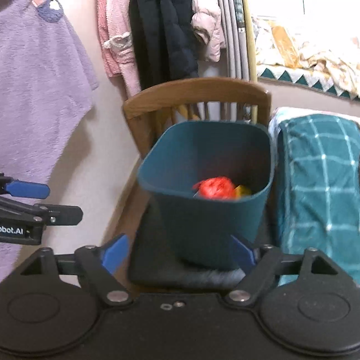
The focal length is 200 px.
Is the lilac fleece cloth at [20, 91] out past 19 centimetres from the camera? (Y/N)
Y.
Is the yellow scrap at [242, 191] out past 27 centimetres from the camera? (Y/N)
Y.
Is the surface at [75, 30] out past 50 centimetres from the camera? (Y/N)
Y.
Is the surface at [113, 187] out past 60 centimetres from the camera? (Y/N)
Y.
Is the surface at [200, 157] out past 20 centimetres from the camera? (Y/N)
Y.
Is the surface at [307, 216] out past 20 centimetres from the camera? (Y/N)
Y.
